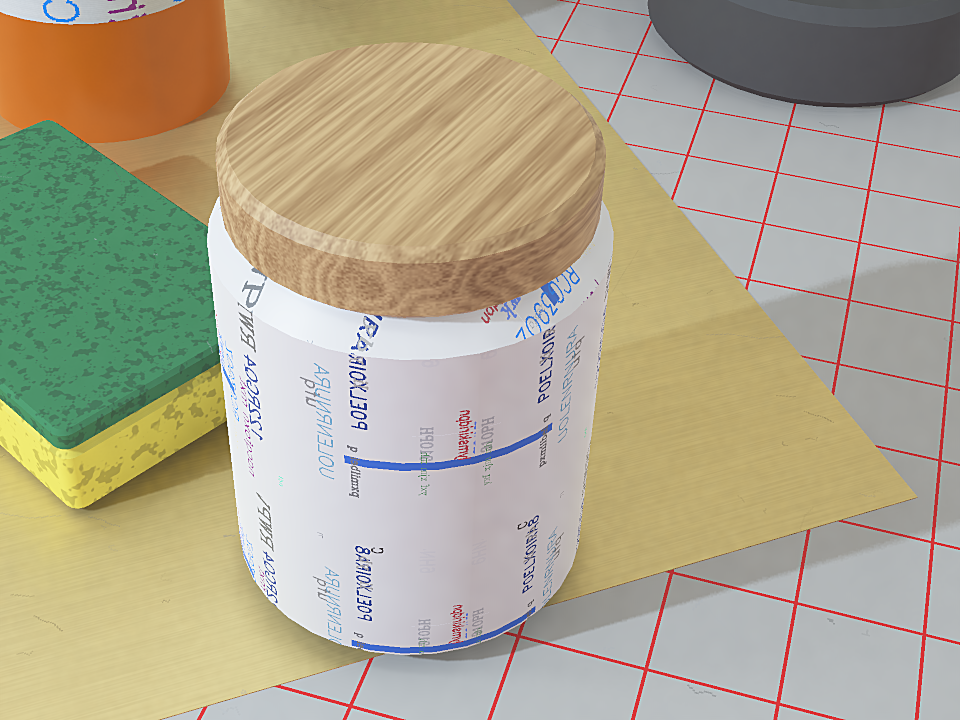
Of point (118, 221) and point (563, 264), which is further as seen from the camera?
point (118, 221)

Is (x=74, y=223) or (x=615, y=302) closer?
(x=74, y=223)

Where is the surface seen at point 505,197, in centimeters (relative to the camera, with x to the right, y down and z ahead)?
(0.4, -2.7, 24.8)

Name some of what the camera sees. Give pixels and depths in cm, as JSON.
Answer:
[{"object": "jar", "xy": [410, 338], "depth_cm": 24.6}]

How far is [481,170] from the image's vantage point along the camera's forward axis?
25.3 centimetres

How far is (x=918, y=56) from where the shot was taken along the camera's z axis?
0.46m

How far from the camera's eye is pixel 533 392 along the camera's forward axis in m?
0.26

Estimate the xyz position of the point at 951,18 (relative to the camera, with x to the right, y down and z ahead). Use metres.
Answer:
(0.147, -0.107, 0.460)

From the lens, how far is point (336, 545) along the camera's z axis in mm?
280

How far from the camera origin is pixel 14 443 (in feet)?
1.11

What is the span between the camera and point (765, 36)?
0.46m

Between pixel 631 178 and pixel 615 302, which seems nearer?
pixel 615 302

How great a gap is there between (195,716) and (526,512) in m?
0.08

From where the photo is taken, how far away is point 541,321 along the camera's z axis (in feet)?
0.83

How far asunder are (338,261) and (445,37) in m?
0.28

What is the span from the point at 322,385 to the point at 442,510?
1.41 inches

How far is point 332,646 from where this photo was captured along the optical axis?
308 millimetres

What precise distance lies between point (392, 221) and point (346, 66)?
0.164 ft
